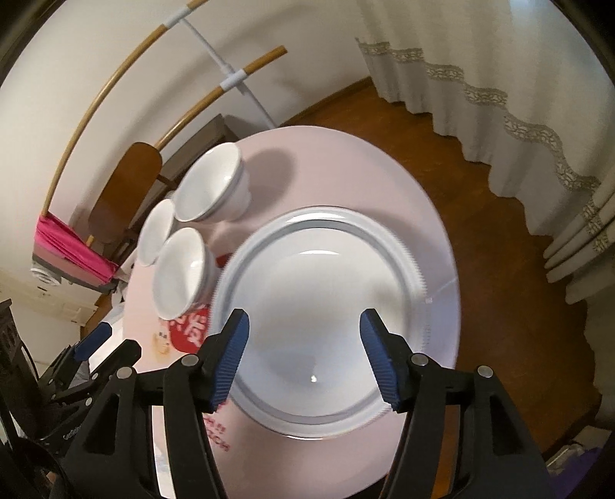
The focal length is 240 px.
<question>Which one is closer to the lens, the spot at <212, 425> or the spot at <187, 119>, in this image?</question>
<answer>The spot at <212, 425>.</answer>
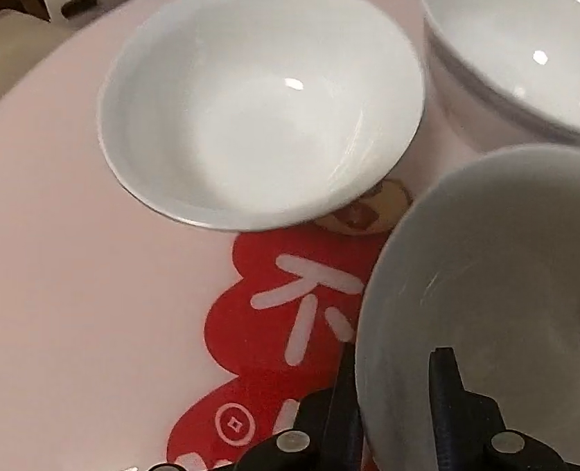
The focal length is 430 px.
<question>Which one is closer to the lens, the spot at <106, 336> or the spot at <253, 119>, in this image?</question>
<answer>The spot at <106, 336>.</answer>
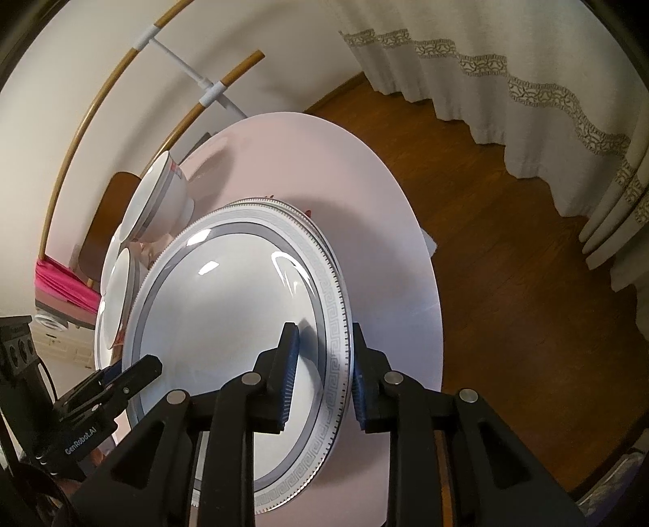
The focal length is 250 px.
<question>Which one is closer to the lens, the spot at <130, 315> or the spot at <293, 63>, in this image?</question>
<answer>The spot at <130, 315>.</answer>
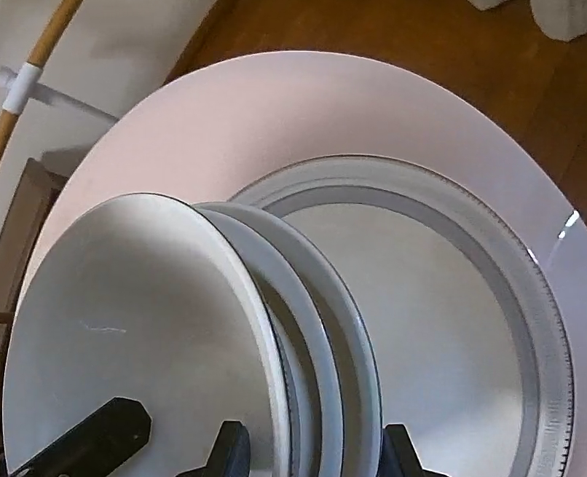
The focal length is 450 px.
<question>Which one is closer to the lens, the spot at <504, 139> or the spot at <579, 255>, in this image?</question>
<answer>The spot at <579, 255>.</answer>
